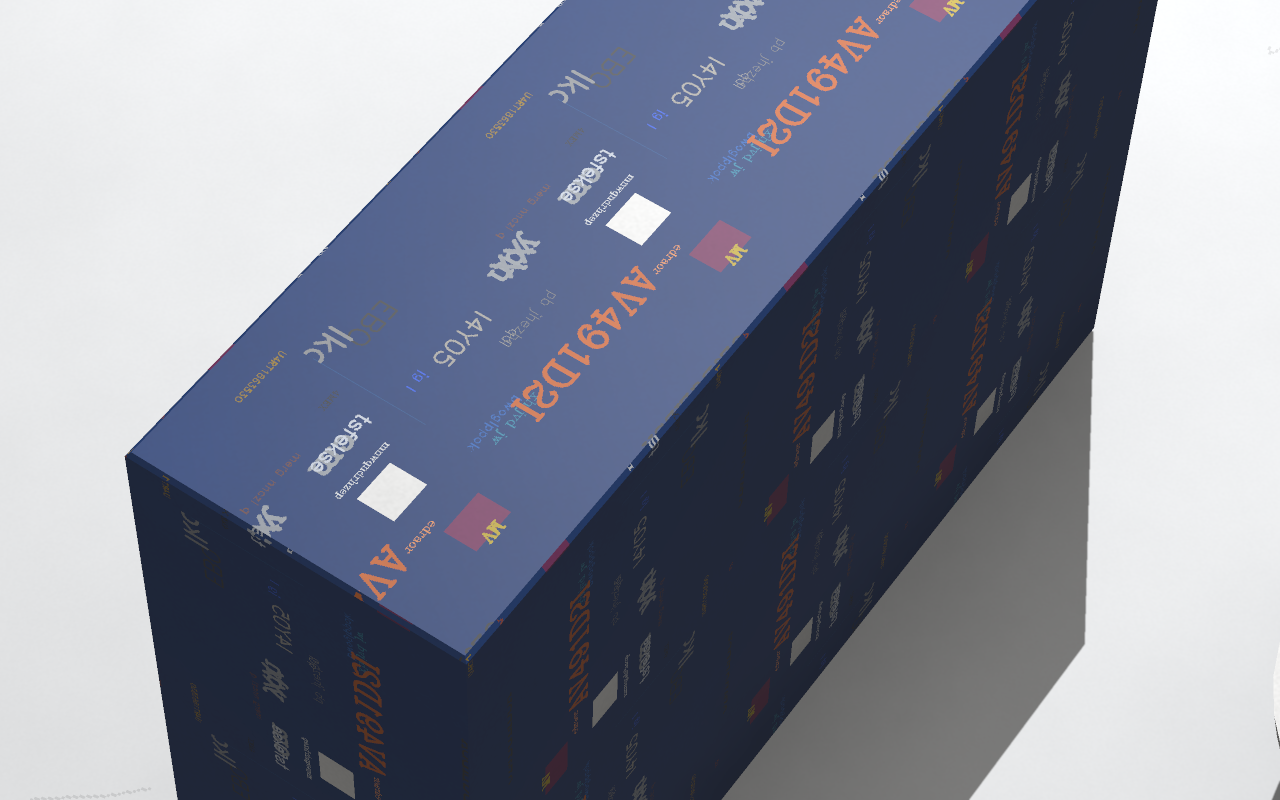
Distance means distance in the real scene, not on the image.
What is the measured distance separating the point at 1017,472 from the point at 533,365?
204 mm

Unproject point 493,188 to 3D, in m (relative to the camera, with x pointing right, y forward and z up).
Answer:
(-0.024, 0.628, 0.035)

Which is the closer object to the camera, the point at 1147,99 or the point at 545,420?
the point at 545,420

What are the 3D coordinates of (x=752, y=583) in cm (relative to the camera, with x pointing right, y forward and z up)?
(2.0, 68.2, -3.3)

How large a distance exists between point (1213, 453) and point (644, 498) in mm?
218

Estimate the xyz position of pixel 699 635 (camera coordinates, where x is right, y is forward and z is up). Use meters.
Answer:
(0.011, 0.670, -0.042)

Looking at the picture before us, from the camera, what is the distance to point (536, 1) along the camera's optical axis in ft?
2.824

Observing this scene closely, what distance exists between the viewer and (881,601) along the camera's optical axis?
765mm

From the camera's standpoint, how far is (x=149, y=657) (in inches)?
29.68

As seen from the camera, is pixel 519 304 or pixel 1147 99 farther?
pixel 1147 99

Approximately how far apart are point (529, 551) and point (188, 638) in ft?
0.246

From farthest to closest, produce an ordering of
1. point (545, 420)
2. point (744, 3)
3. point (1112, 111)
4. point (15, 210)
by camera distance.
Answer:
point (15, 210) → point (1112, 111) → point (744, 3) → point (545, 420)

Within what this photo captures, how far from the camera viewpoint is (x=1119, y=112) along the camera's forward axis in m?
0.739

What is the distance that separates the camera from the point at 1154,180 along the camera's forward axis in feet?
2.733

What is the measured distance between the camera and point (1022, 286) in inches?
29.17

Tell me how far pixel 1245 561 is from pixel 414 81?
8.53 inches

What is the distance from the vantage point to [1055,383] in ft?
2.622

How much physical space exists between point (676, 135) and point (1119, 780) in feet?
0.600

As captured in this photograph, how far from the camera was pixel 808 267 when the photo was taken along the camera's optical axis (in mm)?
621

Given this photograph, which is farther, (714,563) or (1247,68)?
(1247,68)

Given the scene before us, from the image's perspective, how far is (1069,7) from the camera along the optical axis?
2.216ft

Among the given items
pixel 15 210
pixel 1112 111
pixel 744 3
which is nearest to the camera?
pixel 744 3

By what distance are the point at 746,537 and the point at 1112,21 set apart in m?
0.124
